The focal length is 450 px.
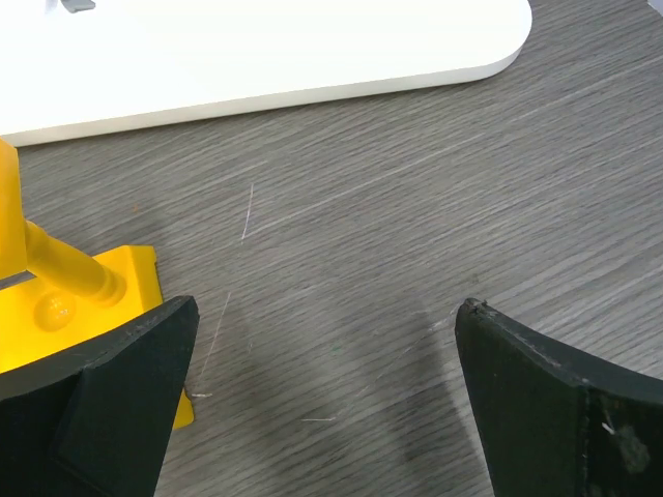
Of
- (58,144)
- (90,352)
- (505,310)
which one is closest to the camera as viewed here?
(90,352)

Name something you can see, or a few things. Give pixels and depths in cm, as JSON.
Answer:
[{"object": "white lid", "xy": [239, 53], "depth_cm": 23.6}]

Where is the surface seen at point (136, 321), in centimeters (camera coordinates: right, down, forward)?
(-5.2, 1.9, 11.8)

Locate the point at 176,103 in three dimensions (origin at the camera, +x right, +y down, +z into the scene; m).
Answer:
(-0.075, -0.071, 0.218)

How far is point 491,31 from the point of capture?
8.84 inches

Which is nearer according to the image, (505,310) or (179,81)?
(505,310)

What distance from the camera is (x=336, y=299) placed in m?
0.187

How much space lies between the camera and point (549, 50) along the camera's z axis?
23.1 cm

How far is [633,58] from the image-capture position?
0.226m

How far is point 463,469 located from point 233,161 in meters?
0.165

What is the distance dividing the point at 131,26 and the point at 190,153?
9.4 centimetres

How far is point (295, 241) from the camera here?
7.81 inches

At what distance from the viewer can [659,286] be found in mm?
181

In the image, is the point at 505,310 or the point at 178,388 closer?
the point at 178,388

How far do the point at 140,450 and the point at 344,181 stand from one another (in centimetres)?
14.0

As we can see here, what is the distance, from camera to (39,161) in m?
0.224

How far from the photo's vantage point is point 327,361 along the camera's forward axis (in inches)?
6.99

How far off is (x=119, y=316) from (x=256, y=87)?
0.125 meters
